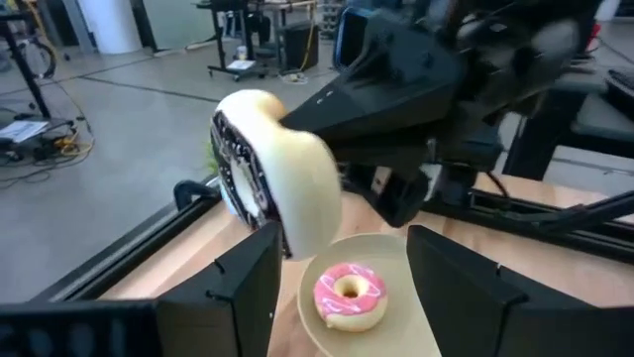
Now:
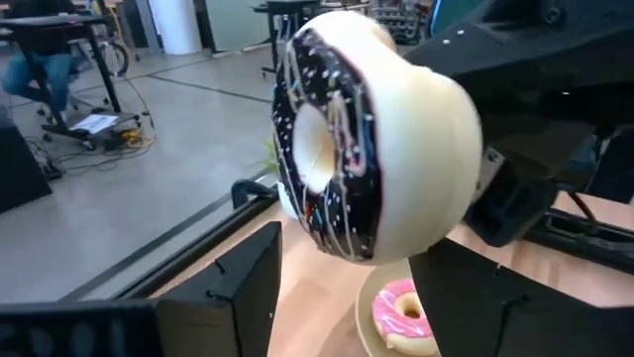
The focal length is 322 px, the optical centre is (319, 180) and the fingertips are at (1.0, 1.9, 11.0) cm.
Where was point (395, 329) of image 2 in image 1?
[334, 309]
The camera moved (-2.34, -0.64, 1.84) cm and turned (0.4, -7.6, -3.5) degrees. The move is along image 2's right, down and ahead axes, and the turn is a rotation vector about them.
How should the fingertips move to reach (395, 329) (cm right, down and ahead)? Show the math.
Same point in image 1: (334, 309)
Lens distortion: small
With the camera's turn undone = (334, 309) rotated by (-0.4, 7.6, 3.5) degrees = (369, 315)
Disparity in x = 369 - 395 = -26 px
Pixels from centre = 369 - 319 = 50 px
Depth = (focal length * move right - pixels from centre * move ahead) / disparity = (322 * (-2.34) - 50 * 1.84) / (-26) = (-753.48 - 92) / (-26) = -845.48 / (-26) = 32.5 cm
Right of the camera = (x - centre x) * depth / focal length = (395 - 319) * 32.5 / 322 = 7.7 cm
Down from the camera = (y - centre y) * depth / focal length = (329 - 180) * 32.5 / 322 = 15.0 cm
From the fingertips = (right, down, depth) - fingertips = (7.7, 15.0, 32.5) - (1.0, 1.9, 11.0) = (6.7, 13.1, 21.5) cm
Would the fingertips close on that exact spot? no
